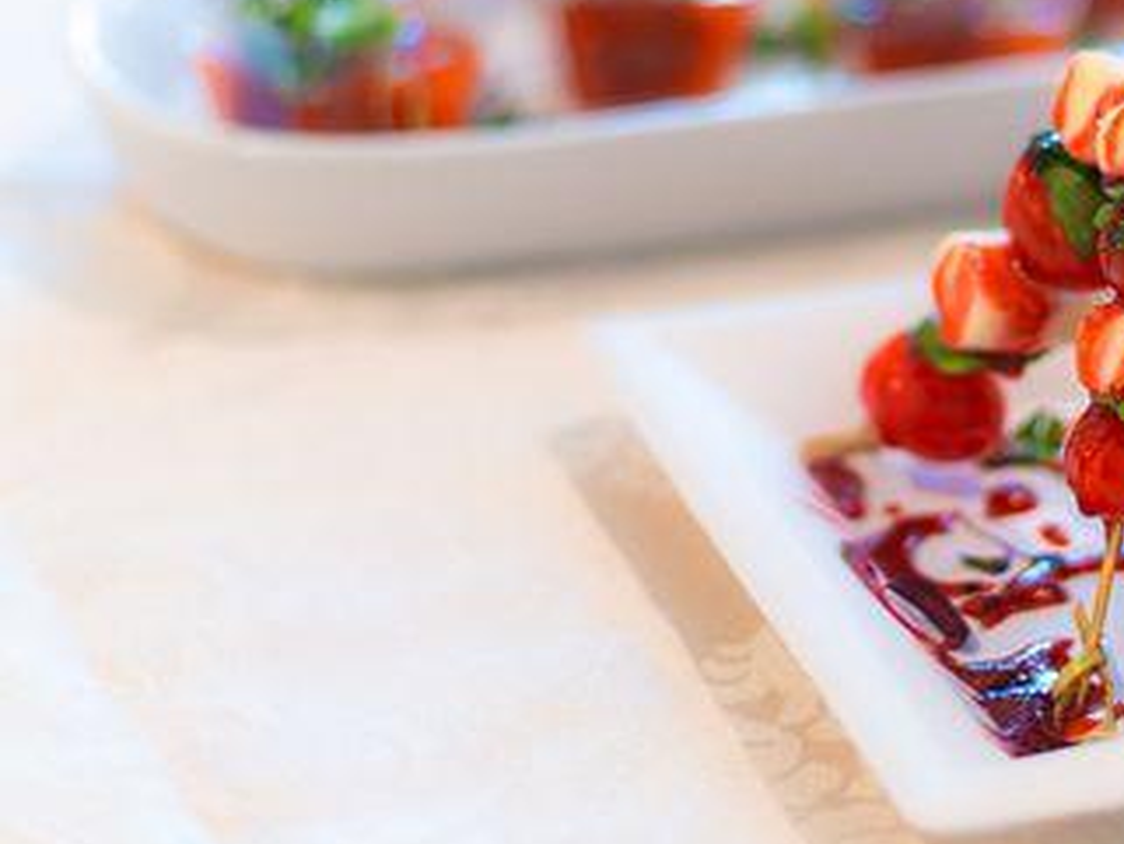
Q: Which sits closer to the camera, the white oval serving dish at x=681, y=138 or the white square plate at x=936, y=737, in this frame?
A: the white square plate
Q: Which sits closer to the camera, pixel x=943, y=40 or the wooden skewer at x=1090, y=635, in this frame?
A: the wooden skewer at x=1090, y=635
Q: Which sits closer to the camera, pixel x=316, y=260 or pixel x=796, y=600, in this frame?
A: pixel x=796, y=600
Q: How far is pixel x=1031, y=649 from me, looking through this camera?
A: 76.5 cm
